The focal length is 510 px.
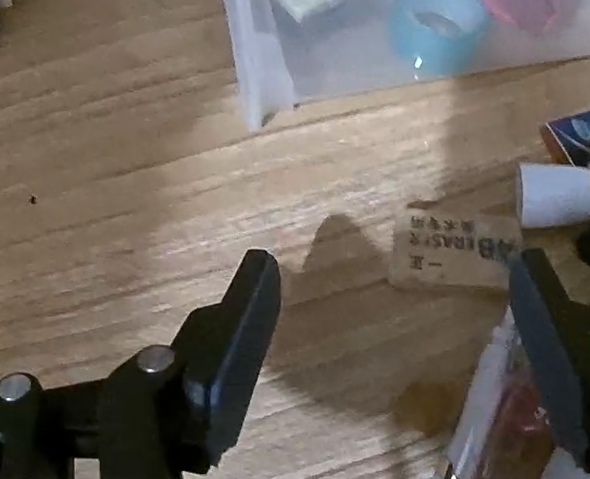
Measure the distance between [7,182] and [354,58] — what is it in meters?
0.141

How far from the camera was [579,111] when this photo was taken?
17.6 cm

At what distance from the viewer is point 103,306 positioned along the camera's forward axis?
154mm

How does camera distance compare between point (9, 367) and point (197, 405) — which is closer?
point (197, 405)

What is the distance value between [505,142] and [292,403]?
118 mm

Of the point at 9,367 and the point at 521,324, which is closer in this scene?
the point at 521,324

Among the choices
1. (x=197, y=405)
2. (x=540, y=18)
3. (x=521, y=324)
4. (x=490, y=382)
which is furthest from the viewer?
(x=540, y=18)

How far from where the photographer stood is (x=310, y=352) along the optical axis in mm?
146

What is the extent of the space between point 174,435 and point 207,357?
0.016m

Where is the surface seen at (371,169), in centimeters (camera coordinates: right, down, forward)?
(2.6, -2.4, 17.0)

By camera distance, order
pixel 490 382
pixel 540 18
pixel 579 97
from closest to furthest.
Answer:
1. pixel 490 382
2. pixel 540 18
3. pixel 579 97

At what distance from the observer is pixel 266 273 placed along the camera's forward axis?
0.115m

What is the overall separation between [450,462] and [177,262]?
0.326 feet

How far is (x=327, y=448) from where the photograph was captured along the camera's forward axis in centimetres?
13.3

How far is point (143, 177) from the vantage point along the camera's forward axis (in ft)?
0.571

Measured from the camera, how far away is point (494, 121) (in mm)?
176

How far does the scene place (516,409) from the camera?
127 millimetres

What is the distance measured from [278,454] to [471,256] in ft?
0.277

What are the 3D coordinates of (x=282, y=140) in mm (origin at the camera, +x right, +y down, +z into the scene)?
(-5, -35, 178)

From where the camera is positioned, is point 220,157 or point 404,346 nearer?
point 404,346

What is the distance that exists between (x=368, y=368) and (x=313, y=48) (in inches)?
3.93

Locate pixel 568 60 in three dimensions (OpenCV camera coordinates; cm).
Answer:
(11.9, -7.6, 18.8)

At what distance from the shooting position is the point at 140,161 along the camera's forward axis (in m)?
0.177
